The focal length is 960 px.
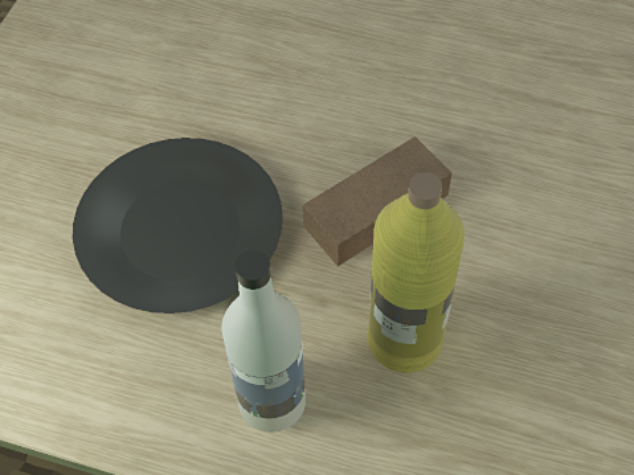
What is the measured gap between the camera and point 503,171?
1246mm

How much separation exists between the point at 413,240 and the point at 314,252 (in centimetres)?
31.5

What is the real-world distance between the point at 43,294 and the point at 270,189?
0.30 meters

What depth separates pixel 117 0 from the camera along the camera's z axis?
1.42m

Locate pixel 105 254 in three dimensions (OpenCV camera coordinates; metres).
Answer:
(-0.257, 0.021, 1.177)

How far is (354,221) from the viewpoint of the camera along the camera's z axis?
45.22 inches

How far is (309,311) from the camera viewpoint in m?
1.14

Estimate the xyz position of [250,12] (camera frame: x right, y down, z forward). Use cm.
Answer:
(-9.8, -33.2, 140.6)

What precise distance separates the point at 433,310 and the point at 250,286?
0.23 meters

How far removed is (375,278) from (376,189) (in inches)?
8.85

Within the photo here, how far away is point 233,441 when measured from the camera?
1061mm

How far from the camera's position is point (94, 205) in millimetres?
1208

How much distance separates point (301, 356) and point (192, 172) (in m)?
0.38

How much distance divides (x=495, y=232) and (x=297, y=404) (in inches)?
13.71

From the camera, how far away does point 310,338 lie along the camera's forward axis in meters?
1.12

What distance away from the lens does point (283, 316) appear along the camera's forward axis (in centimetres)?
89.6

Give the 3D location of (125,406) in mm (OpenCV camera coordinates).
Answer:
(-214, 189, 1085)

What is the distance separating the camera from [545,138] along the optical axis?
1.27 metres
